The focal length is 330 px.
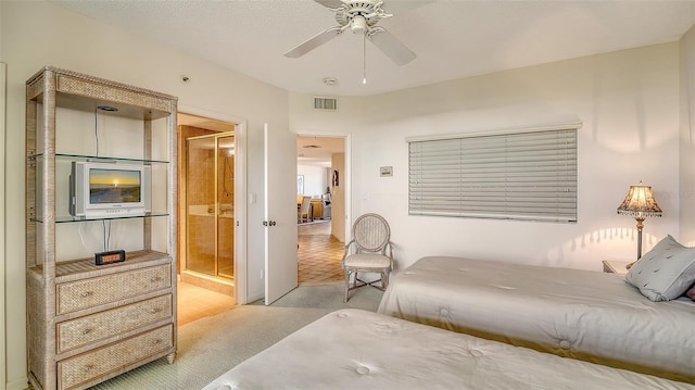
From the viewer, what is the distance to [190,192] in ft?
15.1

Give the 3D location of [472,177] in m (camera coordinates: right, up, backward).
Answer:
(1.44, 0.20, -3.74)

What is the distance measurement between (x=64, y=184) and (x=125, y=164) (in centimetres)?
39

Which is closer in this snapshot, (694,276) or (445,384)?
(445,384)

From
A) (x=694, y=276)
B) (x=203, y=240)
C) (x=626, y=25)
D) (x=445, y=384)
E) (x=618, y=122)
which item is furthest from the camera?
(x=203, y=240)

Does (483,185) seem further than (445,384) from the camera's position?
Yes

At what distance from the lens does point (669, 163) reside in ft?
9.44

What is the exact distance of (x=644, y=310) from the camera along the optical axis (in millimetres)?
1740

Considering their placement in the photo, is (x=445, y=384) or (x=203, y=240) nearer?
(x=445, y=384)

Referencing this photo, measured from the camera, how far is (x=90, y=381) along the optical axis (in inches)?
80.0

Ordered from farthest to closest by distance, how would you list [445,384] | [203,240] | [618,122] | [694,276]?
[203,240], [618,122], [694,276], [445,384]

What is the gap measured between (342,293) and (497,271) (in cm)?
203

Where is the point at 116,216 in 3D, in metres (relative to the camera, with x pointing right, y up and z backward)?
(-1.63, -0.15, -2.31)

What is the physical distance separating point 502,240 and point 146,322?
3.38 m

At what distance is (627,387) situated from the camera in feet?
3.56

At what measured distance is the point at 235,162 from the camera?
3666mm

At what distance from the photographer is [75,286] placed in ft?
6.53

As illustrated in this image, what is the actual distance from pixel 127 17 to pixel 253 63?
111cm

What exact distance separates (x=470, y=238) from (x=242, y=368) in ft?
10.2

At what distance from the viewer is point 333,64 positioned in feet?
10.8

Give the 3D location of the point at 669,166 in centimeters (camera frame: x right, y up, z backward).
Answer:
(284, 25, -288)

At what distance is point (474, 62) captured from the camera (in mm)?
3295

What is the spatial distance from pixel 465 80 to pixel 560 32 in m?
1.15
